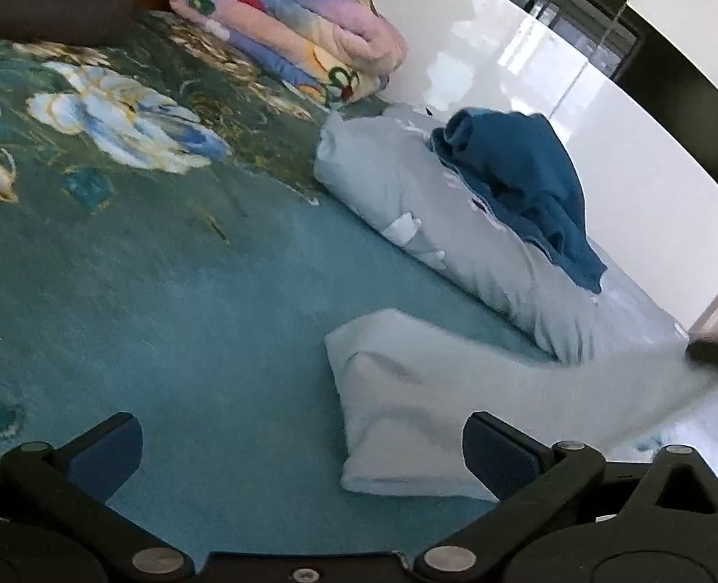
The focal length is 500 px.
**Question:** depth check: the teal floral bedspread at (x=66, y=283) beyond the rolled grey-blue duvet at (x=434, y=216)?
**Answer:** Nope

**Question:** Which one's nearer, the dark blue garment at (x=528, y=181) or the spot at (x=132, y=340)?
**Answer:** The spot at (x=132, y=340)

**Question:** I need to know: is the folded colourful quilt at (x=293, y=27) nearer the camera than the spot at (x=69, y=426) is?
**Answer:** Nope

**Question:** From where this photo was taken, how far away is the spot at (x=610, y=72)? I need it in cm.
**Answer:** About 147.2 cm

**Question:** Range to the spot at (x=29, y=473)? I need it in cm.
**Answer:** About 7.2 cm

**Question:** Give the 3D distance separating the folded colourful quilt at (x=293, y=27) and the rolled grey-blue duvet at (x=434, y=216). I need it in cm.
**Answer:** About 56.5 cm

